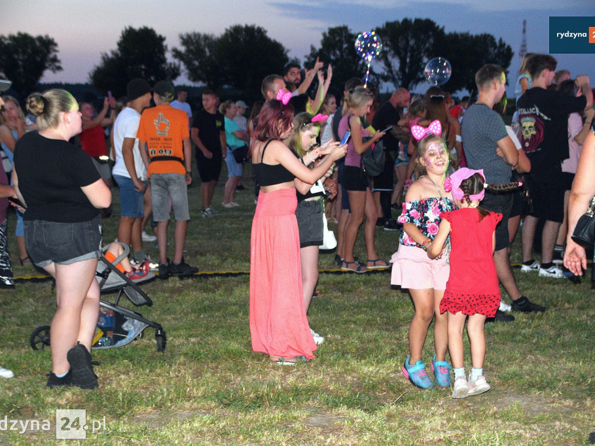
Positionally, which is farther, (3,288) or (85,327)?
(3,288)

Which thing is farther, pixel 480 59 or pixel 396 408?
pixel 480 59

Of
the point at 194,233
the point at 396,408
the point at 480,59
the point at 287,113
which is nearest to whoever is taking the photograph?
the point at 396,408

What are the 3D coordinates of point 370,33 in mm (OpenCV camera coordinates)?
(1102, -2857, 9323)

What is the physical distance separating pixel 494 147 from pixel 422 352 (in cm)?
199

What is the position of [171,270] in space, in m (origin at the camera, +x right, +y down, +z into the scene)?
(-1.57, 0.59, 7.73)

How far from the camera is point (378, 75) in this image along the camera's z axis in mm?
69833

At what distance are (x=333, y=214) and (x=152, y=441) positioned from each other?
28.3 ft

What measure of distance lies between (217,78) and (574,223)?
231ft

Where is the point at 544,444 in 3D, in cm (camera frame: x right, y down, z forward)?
(139, 124, 347)

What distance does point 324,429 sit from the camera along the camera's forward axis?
3666 millimetres

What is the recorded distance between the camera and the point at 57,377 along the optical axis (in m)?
4.18

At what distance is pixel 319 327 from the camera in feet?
18.6

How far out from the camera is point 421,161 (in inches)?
173

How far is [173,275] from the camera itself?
25.3 feet

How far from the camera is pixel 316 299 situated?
21.8 ft

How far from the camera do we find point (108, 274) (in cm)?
469

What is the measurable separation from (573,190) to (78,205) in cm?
300

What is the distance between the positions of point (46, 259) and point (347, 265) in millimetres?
4466

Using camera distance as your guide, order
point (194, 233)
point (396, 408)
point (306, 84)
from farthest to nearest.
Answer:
1. point (194, 233)
2. point (306, 84)
3. point (396, 408)

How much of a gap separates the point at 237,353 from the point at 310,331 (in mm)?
624

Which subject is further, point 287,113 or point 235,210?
point 235,210

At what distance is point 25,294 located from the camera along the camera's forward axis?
274 inches
